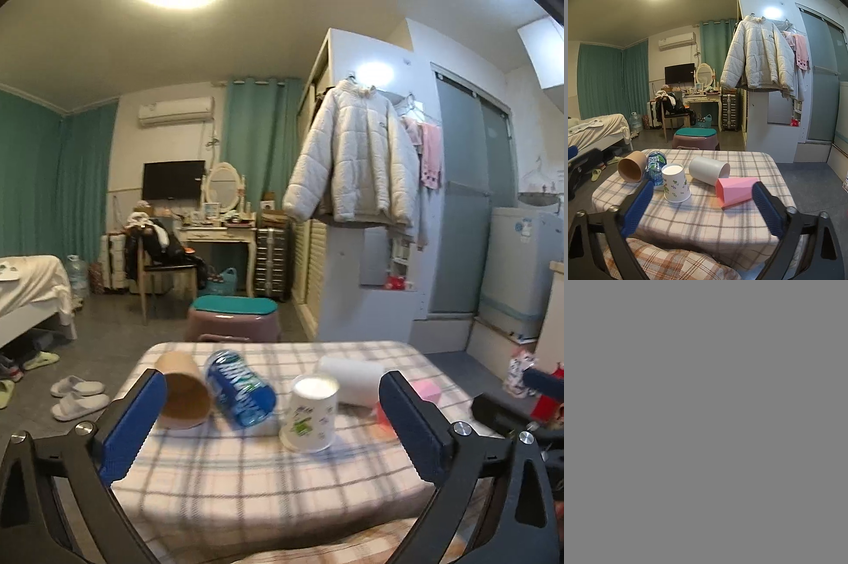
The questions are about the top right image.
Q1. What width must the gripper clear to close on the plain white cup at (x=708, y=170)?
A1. 2.6 inches

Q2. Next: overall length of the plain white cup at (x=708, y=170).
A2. 4.6 inches

